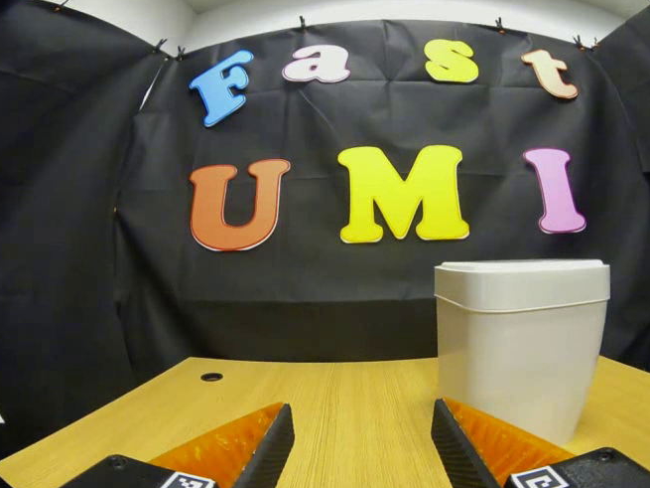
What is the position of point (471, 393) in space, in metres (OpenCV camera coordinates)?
(0.148, 0.172, 0.265)

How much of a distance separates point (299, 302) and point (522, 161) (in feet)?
2.45

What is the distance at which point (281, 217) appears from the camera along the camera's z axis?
81.2 centimetres

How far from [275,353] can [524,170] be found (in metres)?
0.88

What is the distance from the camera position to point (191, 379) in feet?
1.97

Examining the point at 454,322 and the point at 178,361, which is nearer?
the point at 454,322

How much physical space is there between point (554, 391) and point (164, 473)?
0.35 m

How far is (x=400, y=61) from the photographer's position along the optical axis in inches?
33.51

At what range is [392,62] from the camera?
85.3cm

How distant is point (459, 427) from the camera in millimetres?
101

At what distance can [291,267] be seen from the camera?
77.8 cm

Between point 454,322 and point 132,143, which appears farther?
point 132,143

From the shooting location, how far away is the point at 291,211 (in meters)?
0.81

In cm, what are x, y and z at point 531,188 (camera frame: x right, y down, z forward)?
(55.3, -18.9, 72.2)

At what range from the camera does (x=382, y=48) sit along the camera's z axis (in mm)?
857

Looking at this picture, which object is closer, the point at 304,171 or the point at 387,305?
the point at 387,305

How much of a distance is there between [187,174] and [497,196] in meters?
0.88
